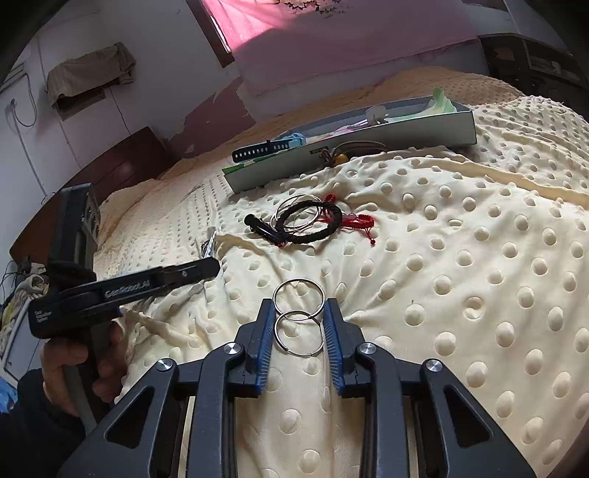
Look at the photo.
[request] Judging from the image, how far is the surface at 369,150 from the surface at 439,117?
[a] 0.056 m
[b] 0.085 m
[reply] [b]
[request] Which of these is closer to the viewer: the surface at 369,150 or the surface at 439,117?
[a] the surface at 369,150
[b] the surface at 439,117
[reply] [b]
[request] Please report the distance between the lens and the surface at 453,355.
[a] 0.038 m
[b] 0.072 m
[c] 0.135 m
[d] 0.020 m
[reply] [b]
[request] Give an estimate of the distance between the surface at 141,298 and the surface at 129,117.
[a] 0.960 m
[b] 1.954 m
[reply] [b]
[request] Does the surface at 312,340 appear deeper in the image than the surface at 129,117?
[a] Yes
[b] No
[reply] [b]
